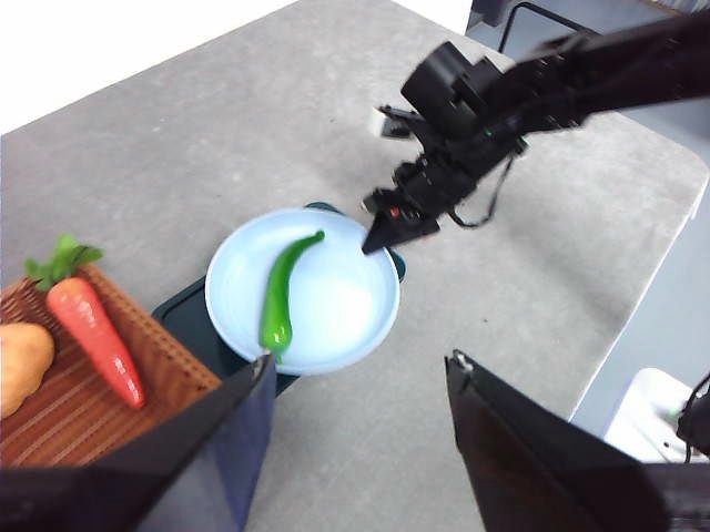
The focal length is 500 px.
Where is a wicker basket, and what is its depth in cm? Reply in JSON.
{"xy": [72, 421], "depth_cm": 46.1}
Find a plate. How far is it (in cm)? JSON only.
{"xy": [344, 290], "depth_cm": 54.3}
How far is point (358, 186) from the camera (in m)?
0.688
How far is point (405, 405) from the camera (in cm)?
50.6
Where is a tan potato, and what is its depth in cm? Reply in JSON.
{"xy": [26, 343], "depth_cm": 45.3}
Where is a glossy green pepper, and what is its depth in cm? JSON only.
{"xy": [277, 333], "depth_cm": 47.9}
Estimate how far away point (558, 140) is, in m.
0.784
